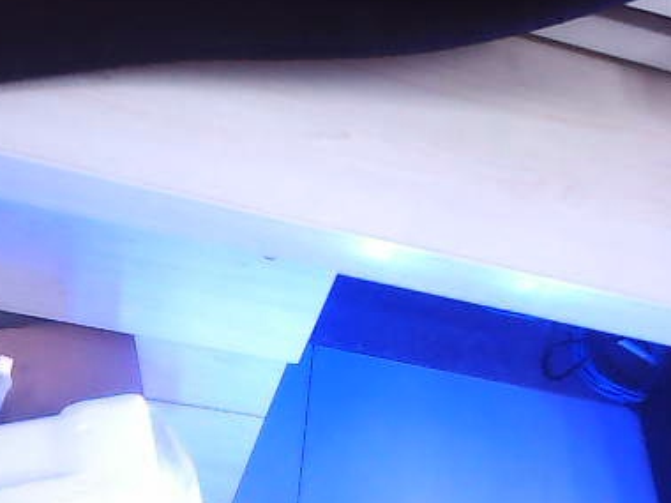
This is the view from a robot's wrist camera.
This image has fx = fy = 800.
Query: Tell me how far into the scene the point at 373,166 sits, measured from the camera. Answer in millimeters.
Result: 321
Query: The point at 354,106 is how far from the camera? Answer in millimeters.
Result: 339
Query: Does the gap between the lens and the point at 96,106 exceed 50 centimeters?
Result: no
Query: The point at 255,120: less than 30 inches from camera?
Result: yes
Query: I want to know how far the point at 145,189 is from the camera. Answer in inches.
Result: 11.2
